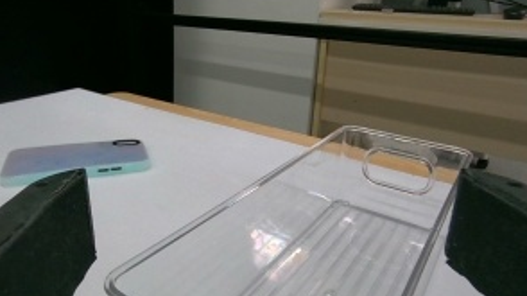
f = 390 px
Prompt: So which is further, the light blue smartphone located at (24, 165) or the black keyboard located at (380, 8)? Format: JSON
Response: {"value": "black keyboard"}

